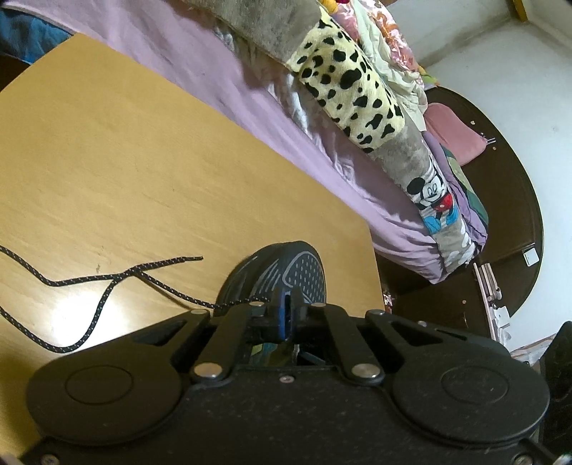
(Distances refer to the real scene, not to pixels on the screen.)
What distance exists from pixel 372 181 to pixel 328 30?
0.39 metres

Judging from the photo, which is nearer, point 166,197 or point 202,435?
point 202,435

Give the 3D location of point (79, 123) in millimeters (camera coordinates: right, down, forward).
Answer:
(-190, -97, 173)

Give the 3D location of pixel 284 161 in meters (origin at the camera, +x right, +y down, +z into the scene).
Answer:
(-0.005, -0.110, 0.414)

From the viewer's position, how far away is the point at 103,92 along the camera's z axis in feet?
0.66

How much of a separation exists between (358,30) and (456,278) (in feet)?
4.10

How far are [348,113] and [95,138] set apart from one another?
1.366ft

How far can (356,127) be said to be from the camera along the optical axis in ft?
1.57

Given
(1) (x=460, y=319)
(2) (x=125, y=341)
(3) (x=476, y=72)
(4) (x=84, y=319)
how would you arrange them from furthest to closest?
(3) (x=476, y=72), (1) (x=460, y=319), (4) (x=84, y=319), (2) (x=125, y=341)

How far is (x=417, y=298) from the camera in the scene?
1.17 m

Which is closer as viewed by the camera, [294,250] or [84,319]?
[84,319]

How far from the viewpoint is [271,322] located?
0.346 ft

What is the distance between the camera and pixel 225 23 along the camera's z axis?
286 mm

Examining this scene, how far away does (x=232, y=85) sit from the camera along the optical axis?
363 mm

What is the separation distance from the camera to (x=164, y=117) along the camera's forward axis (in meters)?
0.26

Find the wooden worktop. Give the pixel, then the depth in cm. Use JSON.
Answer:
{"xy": [143, 172], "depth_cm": 21.5}

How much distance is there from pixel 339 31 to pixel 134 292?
44.9cm

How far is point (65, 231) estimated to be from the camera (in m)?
0.14
